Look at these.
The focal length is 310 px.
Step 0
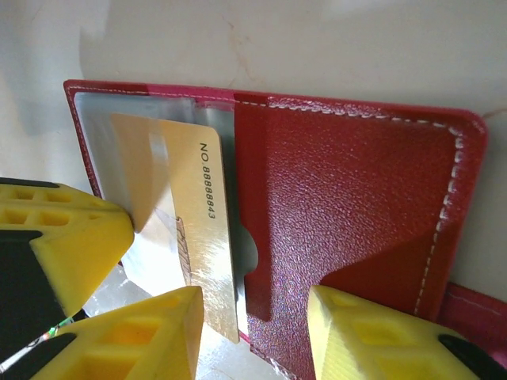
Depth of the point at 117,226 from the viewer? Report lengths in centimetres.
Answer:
12.9
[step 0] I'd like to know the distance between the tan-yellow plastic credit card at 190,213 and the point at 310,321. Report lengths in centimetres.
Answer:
5.1
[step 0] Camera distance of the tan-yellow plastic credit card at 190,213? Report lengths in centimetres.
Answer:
10.7
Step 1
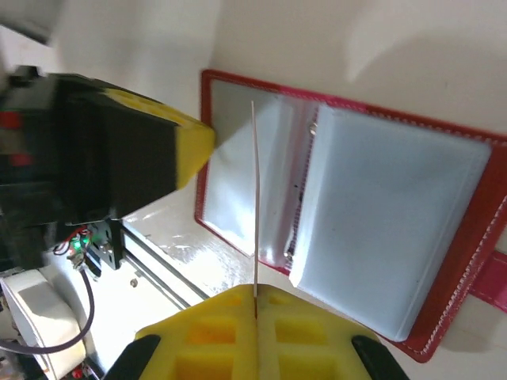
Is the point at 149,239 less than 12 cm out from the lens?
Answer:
Nope
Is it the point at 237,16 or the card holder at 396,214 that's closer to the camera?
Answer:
card holder at 396,214
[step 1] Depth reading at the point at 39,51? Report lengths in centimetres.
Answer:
34.0
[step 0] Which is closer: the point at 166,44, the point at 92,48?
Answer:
point at 166,44
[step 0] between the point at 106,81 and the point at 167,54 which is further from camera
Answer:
point at 106,81
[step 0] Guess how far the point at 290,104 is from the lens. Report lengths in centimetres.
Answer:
7.4
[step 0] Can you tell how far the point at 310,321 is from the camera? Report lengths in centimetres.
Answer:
8.9
